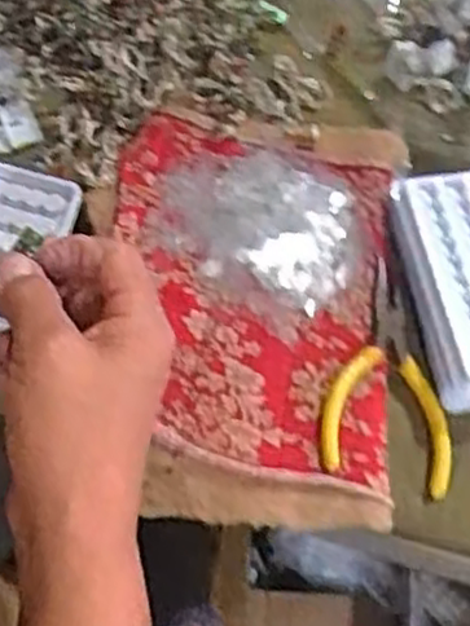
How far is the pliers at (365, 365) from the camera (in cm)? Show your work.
Opposite edges: (384, 258), (327, 472)
Physical size across the view ≈ 11.5 cm
Size in pixels = √((384 - 327)² + (472 - 258)²) = 221 px
Focal length ≈ 910 px
Distance = focal length · physical size / size in pixels = 910 · 11.5 / 221 = 47.4 cm
